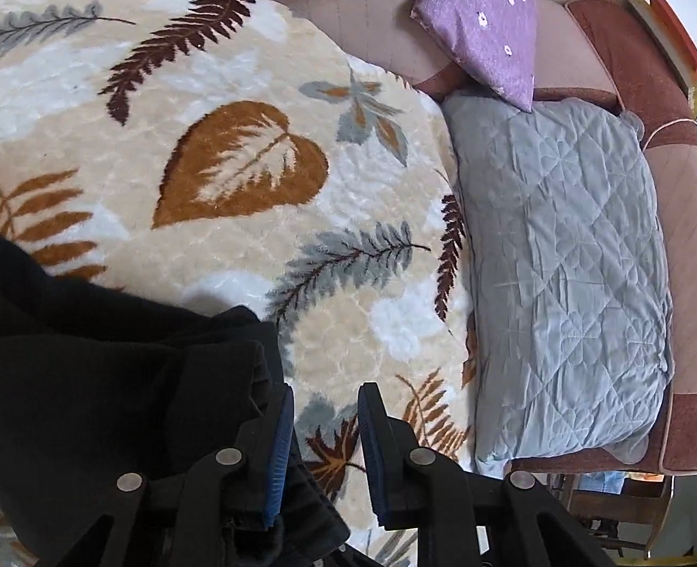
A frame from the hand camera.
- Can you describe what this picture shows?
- A black two-jawed gripper is over a dark piece of clothing or fabric on a cream blanket with a leaf pattern, with a grey quilted pillow and a purple cushion nearby.
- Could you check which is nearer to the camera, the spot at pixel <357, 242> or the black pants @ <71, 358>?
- The black pants @ <71, 358>.
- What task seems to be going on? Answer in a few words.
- Handling or folding dark fabric
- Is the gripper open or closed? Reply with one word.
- Open
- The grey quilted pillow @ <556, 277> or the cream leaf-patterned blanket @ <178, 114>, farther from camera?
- The grey quilted pillow.
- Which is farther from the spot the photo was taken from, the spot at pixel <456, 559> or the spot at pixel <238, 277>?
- The spot at pixel <238, 277>.
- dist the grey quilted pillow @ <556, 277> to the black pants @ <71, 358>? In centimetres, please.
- ~50.3 cm.
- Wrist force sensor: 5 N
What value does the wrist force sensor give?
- The wrist force sensor reads 5 N.
